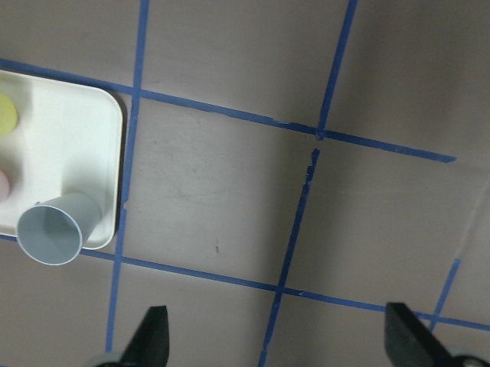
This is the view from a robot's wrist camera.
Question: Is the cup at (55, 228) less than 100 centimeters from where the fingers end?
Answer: Yes

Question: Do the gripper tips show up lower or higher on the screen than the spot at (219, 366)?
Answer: Higher

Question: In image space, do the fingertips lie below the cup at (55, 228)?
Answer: Yes

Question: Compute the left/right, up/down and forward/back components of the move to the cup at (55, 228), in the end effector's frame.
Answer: 26.9 centimeters left, 3.6 centimeters down, 30.6 centimeters forward

